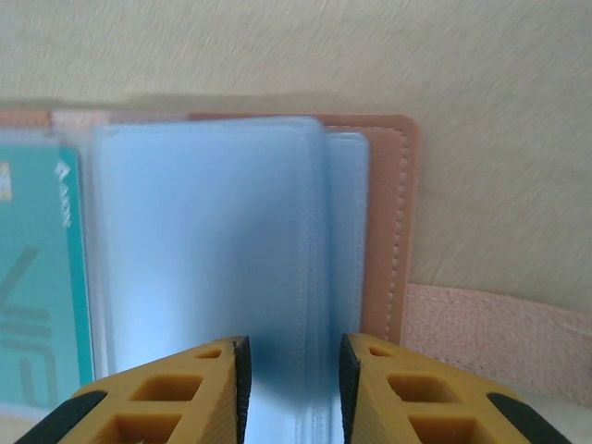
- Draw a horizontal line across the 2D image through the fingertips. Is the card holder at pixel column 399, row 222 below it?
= no
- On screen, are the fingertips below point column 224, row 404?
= no
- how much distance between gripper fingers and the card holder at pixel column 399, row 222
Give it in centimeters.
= 4.2
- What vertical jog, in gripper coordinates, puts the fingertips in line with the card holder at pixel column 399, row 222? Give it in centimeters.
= up 3.1
